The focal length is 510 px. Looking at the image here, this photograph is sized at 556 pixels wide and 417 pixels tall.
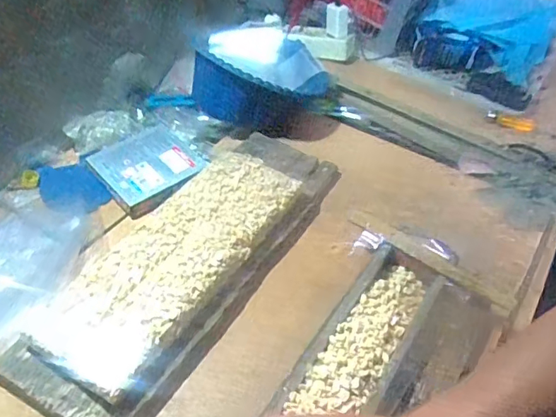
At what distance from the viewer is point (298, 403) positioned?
19.16 inches

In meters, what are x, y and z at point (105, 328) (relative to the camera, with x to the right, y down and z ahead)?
(-0.181, 0.126, 0.526)

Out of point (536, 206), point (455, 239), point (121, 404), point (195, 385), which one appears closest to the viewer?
point (121, 404)

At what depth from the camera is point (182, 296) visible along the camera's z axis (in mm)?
560

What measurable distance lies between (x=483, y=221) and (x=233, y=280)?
39.1 cm

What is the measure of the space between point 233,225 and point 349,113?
38.2cm

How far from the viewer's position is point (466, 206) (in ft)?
2.543

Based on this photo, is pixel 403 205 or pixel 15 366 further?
pixel 403 205

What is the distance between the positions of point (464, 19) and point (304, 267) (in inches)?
22.59

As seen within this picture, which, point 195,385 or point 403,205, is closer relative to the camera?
point 195,385

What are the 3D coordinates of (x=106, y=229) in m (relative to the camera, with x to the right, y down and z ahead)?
(-0.235, 0.028, 0.694)

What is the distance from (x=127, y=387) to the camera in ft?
1.638

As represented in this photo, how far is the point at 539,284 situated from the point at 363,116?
40.3cm

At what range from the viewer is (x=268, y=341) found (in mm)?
604

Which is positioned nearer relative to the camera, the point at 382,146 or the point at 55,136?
the point at 55,136

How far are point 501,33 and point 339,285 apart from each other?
580 millimetres

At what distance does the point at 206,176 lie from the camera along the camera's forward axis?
69.4 centimetres

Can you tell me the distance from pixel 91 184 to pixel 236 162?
22.3cm

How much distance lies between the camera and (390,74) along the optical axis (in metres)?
0.935

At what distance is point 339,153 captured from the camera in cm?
80.7

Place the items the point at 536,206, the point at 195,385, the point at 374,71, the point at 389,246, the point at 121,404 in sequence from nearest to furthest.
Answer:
the point at 121,404 → the point at 195,385 → the point at 389,246 → the point at 536,206 → the point at 374,71

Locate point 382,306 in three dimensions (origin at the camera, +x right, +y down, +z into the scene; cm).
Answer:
(11.9, 11.2, 57.7)

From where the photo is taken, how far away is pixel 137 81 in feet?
2.835
